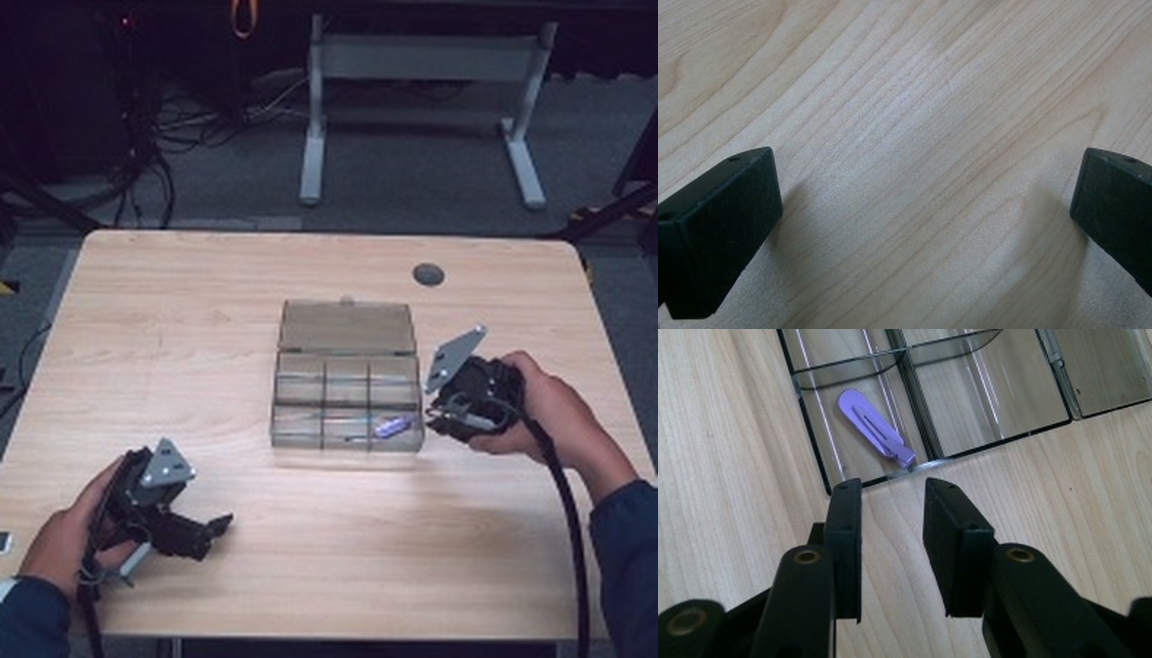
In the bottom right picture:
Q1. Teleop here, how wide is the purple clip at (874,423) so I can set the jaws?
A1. 1.5 centimetres

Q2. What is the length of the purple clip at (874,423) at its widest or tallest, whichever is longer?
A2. 5.5 centimetres

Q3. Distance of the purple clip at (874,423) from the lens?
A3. 17.5 centimetres

